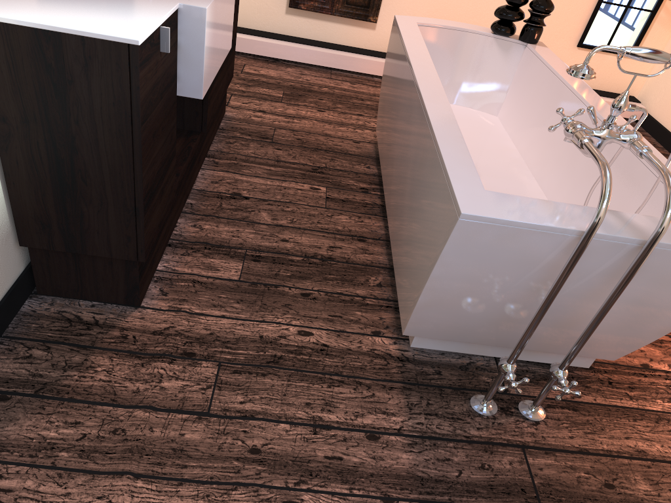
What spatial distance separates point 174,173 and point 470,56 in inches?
74.1

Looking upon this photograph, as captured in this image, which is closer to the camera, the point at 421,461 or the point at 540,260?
the point at 540,260

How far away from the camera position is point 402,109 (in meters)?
2.33

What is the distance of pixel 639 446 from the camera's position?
1.79 metres

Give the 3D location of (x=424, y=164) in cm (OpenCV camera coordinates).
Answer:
(27, -34, 179)

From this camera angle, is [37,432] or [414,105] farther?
[414,105]

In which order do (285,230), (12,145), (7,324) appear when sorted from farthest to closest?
1. (285,230)
2. (7,324)
3. (12,145)

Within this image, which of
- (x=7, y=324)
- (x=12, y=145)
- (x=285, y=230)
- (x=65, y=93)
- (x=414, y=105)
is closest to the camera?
(x=65, y=93)

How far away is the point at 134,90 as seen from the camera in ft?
4.57

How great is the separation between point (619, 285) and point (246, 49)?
350cm

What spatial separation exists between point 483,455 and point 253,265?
3.45ft

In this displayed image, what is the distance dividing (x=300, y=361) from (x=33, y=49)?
3.60 feet

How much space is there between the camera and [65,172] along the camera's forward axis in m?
1.54

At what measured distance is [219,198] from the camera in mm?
2533

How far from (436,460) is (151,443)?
0.77 m

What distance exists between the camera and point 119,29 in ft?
4.46

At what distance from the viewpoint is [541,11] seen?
2.89 m

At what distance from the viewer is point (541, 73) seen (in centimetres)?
276

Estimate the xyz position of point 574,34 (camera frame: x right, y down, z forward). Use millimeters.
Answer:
(1796, -1808, 4366)

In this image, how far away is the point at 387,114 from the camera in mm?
2753

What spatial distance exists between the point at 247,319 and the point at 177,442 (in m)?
0.52

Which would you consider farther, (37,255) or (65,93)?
(37,255)

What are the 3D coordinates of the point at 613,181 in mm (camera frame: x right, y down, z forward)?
(961, -324, 2006)
